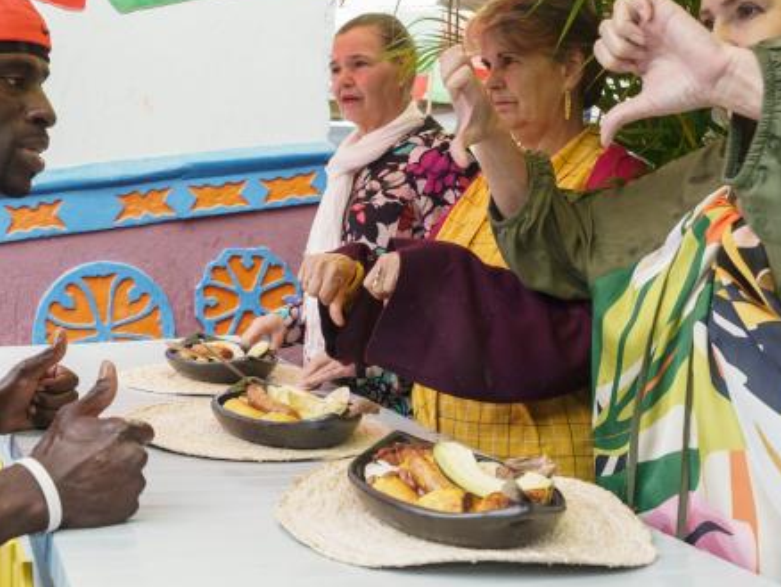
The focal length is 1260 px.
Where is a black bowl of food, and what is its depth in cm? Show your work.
Pixel: (453, 493)
Endpoints: (348, 468), (559, 520)
Size in the image = sqrt((559 - 348)**2 + (520 - 468)**2) = 217 px
Actual size ~ 22.4 cm
Distance from the camera = focal length * actual size / size in the image = 1260 * 22.4 / 217 = 130.1 cm
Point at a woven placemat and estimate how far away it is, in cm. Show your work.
Pixel: (389, 546)
Endpoints: (275, 518), (649, 539)
Size in the image = sqrt((649 - 275)**2 + (539 - 518)**2) = 375 px
Actual size ~ 39.7 cm
Distance from the camera = focal length * actual size / size in the image = 1260 * 39.7 / 375 = 133.4 cm
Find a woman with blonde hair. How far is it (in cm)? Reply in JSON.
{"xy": [767, 288], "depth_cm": 139.9}
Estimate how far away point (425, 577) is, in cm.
121.9
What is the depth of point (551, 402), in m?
1.883
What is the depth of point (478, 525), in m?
1.245
